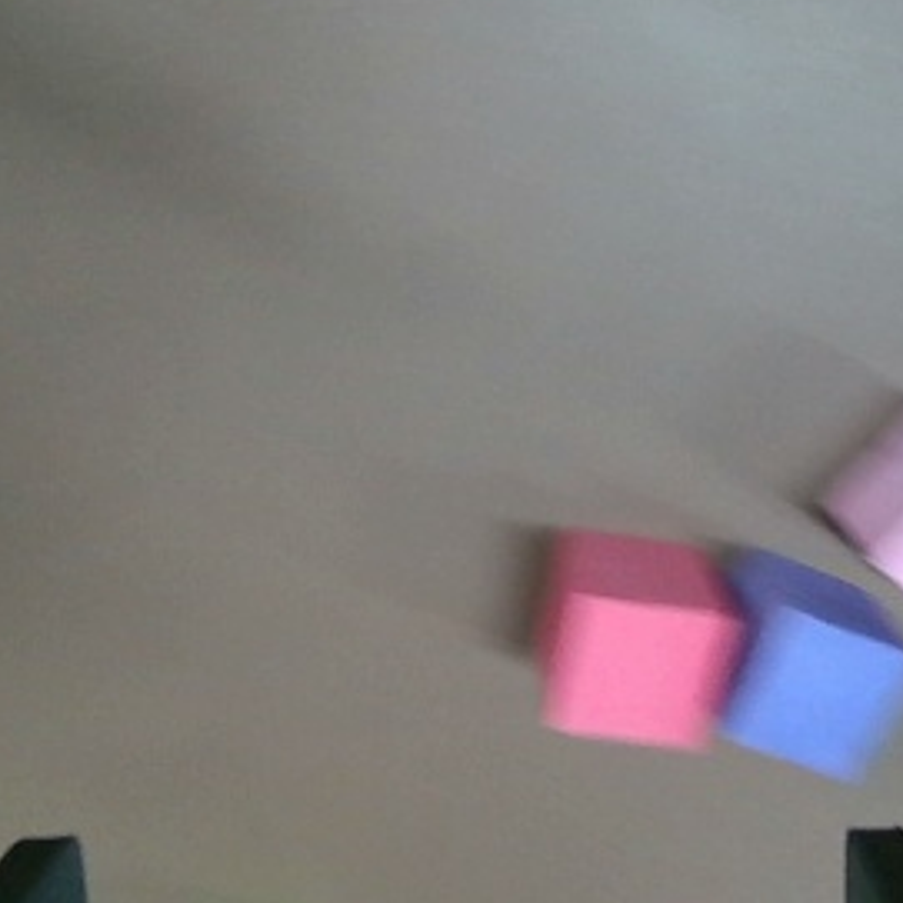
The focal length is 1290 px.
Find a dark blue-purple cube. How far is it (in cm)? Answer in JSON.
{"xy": [824, 688], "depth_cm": 50.6}
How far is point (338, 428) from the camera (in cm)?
50.9
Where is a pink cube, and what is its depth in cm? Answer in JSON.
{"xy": [638, 621], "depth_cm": 48.6}
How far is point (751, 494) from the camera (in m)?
0.54
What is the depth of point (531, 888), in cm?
59.3
